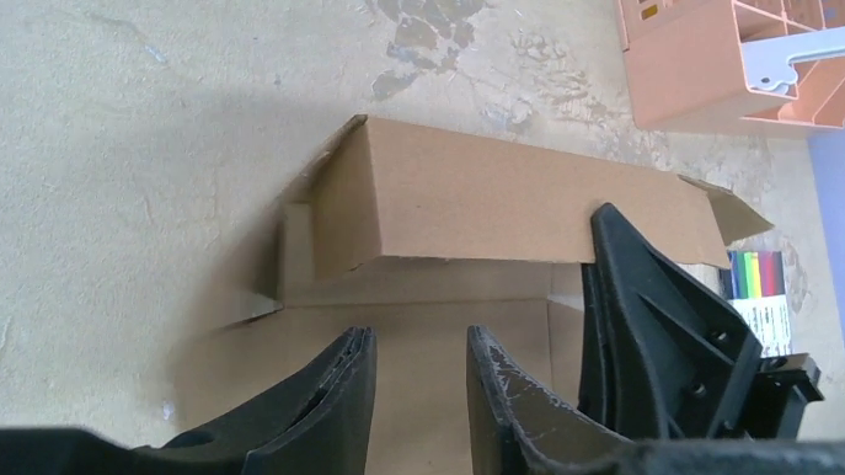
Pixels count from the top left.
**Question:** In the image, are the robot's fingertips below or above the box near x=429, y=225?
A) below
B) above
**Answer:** A) below

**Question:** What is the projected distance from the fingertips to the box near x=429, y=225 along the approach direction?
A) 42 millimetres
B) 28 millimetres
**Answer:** A) 42 millimetres

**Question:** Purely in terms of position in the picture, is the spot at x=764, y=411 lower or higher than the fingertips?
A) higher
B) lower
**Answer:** B) lower

